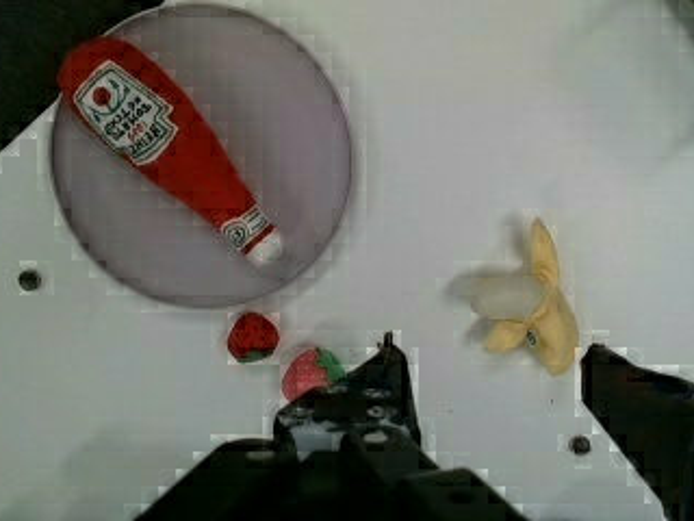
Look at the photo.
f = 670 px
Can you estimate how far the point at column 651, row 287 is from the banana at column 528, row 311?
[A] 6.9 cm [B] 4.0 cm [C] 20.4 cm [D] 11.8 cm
D
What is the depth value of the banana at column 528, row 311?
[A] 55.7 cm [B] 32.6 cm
A
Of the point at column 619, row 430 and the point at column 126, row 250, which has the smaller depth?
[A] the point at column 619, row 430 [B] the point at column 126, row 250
A
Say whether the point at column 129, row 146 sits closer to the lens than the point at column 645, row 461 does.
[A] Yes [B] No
B
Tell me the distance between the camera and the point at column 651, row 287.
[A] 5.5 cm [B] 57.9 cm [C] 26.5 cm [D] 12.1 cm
B
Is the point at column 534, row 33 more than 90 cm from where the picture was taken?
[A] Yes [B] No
B
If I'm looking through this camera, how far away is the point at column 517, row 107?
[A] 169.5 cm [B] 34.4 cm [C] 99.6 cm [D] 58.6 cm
D
